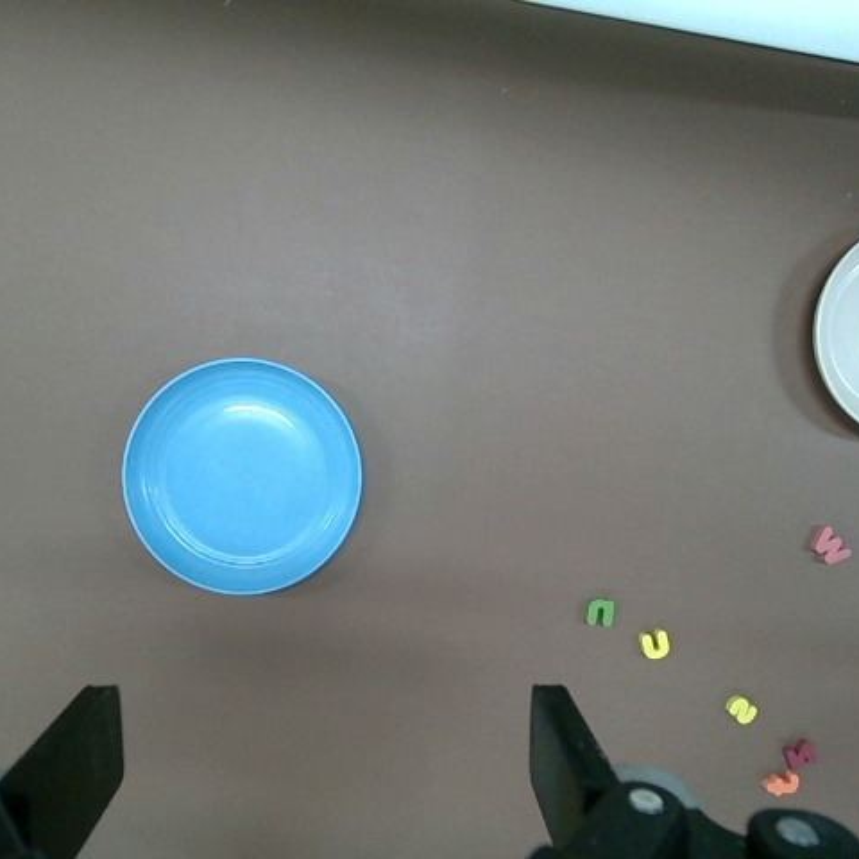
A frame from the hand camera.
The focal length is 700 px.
Query: narrower than 9 cm, the blue plate?
a) Yes b) No
Result: b
Query: In this picture, how far from the camera is the blue plate?
a) 33 cm b) 60 cm
Result: b
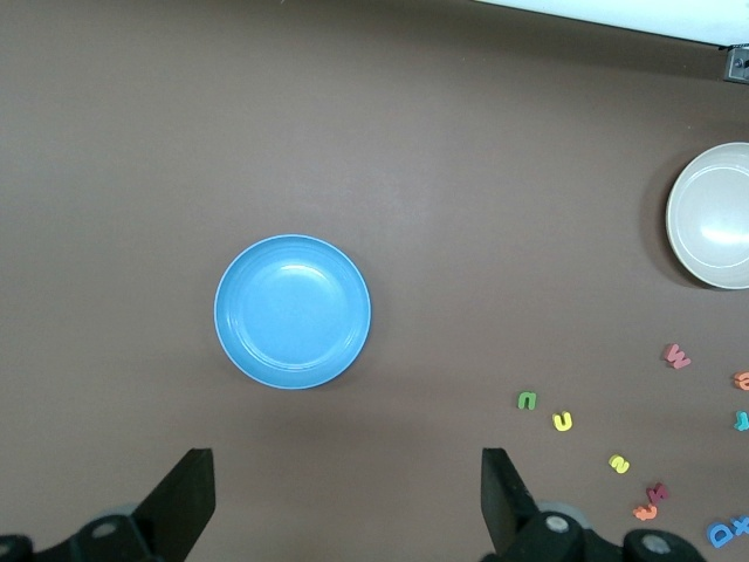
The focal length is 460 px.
Query: In this picture, how far from the camera is the blue plate?
a) 29 cm b) 60 cm c) 14 cm d) 124 cm
Result: b
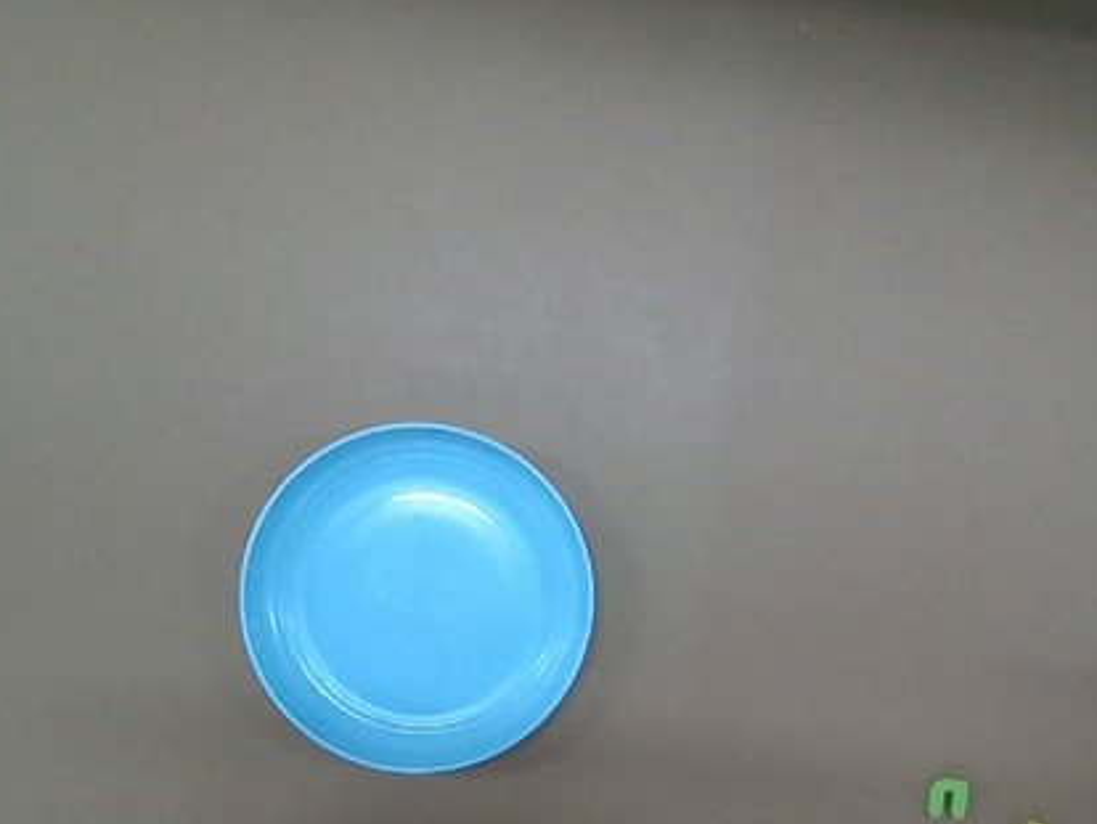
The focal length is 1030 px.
Query: In this picture, how far from the camera is the blue plate?
a) 60 cm b) 106 cm
Result: a
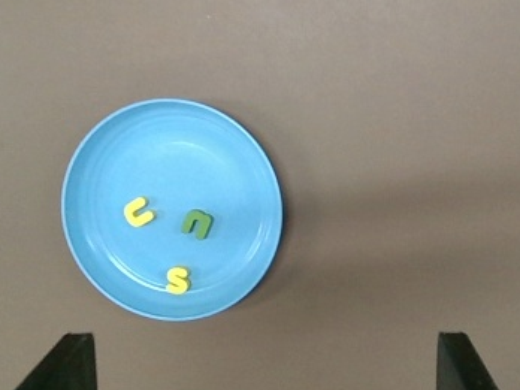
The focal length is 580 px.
Query: In this picture, how far from the camera is the blue plate?
a) 28 cm b) 52 cm
Result: b
